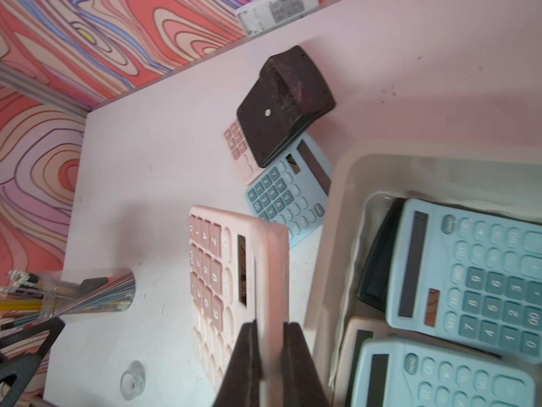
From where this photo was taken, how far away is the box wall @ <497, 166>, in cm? around 16.9 cm
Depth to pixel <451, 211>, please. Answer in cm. around 23.5 cm
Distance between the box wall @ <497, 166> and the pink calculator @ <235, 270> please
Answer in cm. around 19.9 cm
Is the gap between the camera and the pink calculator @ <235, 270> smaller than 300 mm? yes
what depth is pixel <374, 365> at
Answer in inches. around 8.5 in
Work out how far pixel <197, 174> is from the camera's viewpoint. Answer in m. around 0.477 m
